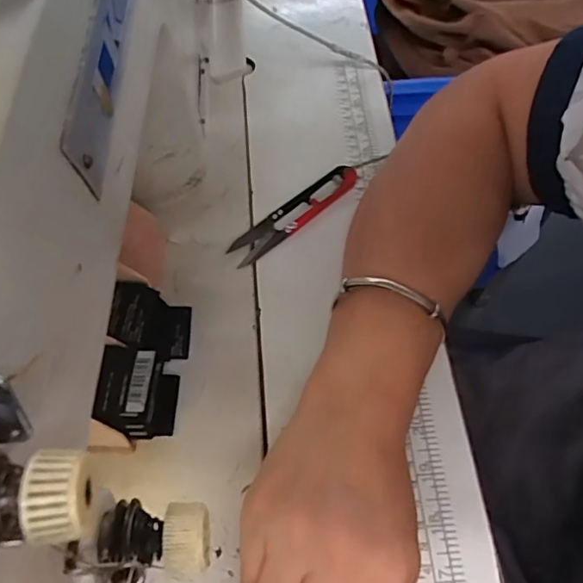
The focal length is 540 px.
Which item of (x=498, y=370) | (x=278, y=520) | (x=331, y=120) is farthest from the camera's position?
(x=498, y=370)

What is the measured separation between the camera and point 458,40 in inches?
23.27

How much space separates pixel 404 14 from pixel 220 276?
17.23 inches

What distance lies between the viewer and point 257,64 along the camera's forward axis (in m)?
0.44

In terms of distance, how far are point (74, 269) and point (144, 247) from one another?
210 mm

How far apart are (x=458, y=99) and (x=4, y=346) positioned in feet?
0.97

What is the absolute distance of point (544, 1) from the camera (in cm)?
70.3

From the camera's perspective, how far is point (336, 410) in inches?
9.97

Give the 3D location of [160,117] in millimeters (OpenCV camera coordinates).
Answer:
(-79, -105, 324)

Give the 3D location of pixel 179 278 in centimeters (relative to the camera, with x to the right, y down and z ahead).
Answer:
(-7.3, -0.8, 35.1)

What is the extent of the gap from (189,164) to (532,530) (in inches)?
15.89

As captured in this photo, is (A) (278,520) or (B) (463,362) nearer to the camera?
(A) (278,520)

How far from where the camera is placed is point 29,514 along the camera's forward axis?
8.3 cm

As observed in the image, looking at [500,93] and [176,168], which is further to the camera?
[176,168]

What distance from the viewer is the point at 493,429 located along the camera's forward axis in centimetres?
48.5

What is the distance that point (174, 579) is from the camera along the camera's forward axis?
0.881 feet

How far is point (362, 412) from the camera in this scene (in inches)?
10.04

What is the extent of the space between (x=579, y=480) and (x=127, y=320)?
0.40 meters

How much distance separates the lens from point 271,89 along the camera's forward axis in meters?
0.43

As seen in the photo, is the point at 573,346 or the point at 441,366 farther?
the point at 573,346

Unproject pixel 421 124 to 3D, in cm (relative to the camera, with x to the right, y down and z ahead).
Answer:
(8.1, -10.5, 34.1)

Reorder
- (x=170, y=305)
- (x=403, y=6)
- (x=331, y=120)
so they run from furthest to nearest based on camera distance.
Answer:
(x=403, y=6), (x=331, y=120), (x=170, y=305)

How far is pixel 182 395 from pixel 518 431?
12.50 inches
